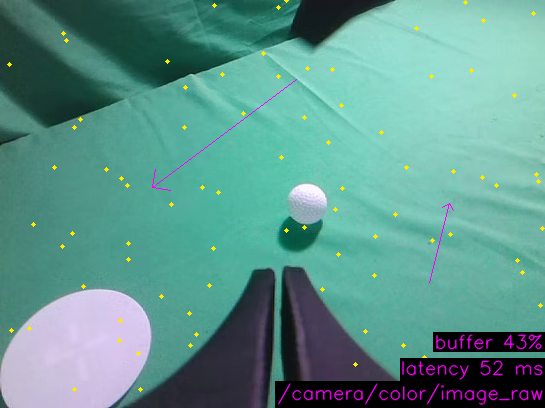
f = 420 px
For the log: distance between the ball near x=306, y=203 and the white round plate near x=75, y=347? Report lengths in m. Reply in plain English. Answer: ~0.238 m
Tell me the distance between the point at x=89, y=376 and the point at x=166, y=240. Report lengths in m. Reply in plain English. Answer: roughly 0.145 m
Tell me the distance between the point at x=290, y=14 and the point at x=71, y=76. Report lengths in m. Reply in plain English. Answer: I'd say 0.390 m.
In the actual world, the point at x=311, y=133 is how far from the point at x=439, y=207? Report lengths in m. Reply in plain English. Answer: roughly 0.192 m
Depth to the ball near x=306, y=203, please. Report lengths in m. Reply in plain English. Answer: The camera is 0.403 m from the ball near x=306, y=203.
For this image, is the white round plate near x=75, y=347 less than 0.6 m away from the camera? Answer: yes
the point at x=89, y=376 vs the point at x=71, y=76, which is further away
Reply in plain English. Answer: It's the point at x=71, y=76.
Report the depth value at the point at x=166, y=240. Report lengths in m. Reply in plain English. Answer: Approximately 0.442 m.
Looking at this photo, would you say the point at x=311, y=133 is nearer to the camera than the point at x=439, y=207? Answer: no
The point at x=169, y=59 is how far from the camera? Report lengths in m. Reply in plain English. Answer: 0.707 m.
